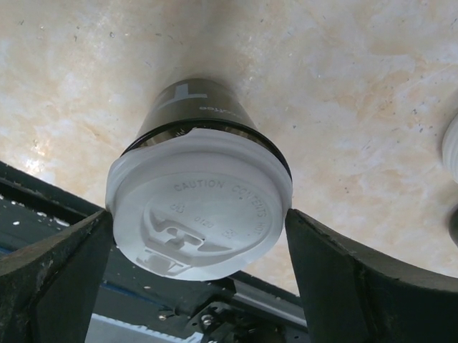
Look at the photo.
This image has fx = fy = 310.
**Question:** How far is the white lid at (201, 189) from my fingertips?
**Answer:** 3.1cm

